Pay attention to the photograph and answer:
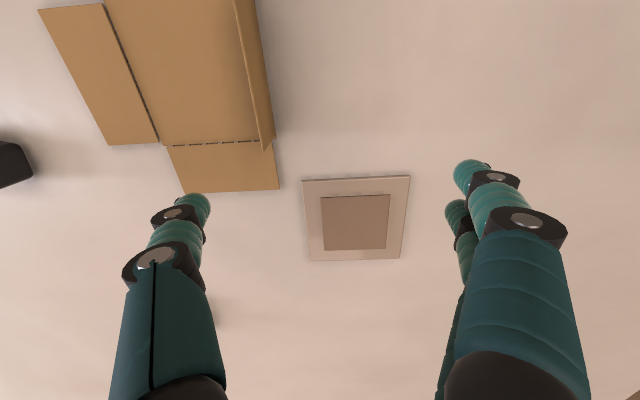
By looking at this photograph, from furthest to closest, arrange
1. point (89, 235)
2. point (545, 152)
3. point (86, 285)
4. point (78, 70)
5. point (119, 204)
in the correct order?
point (86, 285) > point (89, 235) > point (119, 204) > point (545, 152) > point (78, 70)

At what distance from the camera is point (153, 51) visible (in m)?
0.214

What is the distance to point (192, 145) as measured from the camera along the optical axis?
10.05 inches

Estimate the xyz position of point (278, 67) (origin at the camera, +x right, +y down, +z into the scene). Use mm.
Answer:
(-40, -127, 220)

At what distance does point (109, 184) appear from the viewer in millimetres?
288

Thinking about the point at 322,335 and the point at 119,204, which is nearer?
the point at 119,204

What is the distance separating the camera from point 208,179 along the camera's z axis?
27.5 centimetres

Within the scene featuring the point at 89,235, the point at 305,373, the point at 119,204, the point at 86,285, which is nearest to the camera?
the point at 119,204

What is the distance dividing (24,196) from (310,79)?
1.312 ft

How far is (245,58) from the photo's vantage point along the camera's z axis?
0.163 m

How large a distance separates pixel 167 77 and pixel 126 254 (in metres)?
0.275

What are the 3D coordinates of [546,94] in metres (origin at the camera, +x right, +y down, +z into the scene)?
(0.221, -0.103, 0.225)

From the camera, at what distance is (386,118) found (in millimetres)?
241

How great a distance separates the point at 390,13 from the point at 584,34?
17.1cm

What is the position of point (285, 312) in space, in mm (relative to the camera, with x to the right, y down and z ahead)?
(-61, 198, 405)

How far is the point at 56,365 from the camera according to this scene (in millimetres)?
523

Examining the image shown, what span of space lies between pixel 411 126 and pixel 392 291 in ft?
0.849

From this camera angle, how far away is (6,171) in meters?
0.253

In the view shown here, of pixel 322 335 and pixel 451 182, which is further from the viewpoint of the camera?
pixel 322 335

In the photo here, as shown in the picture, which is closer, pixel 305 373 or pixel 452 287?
pixel 452 287

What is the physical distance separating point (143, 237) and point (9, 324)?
16.32 inches

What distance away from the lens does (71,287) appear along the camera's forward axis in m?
0.388

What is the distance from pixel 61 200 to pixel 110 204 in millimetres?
64
